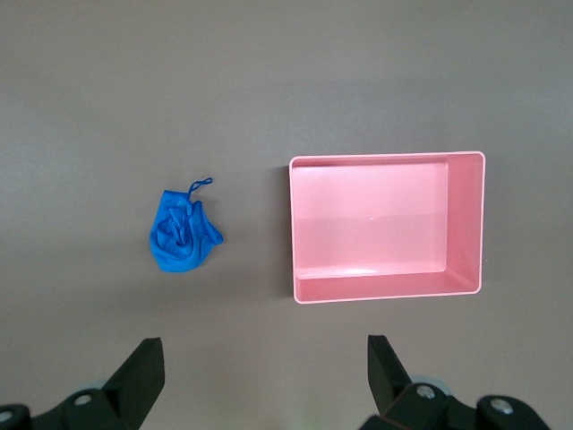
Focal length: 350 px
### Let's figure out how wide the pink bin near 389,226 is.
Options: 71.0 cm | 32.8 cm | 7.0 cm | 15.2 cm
32.8 cm

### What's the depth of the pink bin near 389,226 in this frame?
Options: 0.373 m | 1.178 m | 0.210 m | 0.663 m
0.663 m

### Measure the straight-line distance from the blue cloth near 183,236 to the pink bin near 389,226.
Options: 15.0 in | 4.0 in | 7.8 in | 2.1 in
15.0 in

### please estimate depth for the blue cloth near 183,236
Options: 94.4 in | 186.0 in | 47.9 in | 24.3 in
24.3 in

